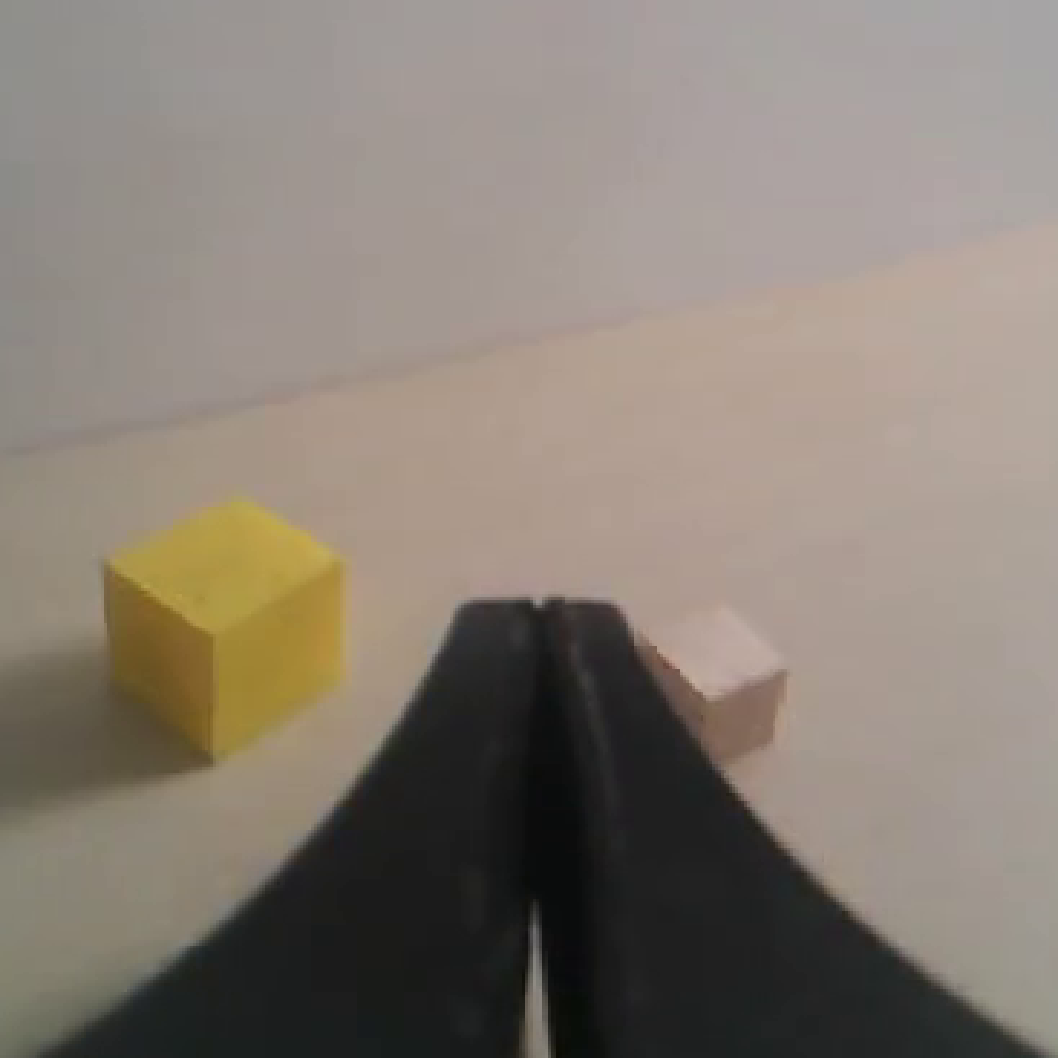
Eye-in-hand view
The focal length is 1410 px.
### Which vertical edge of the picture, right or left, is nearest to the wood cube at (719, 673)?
right

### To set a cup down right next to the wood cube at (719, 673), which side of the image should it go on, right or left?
right

